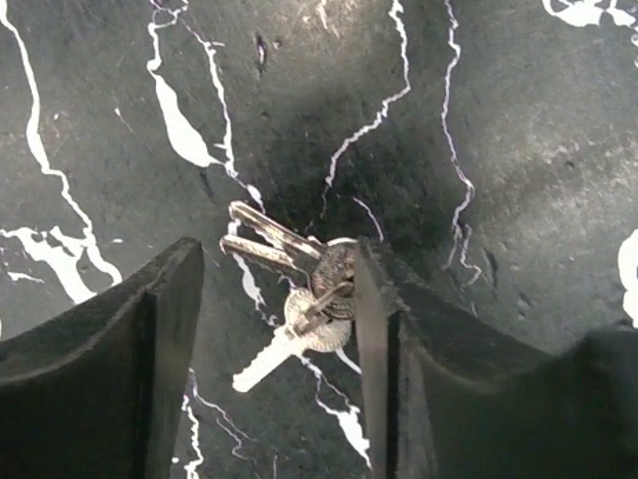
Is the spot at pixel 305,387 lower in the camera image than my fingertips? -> Yes.
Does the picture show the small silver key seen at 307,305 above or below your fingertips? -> Below.
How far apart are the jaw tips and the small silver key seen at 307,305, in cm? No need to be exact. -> Around 3 cm.
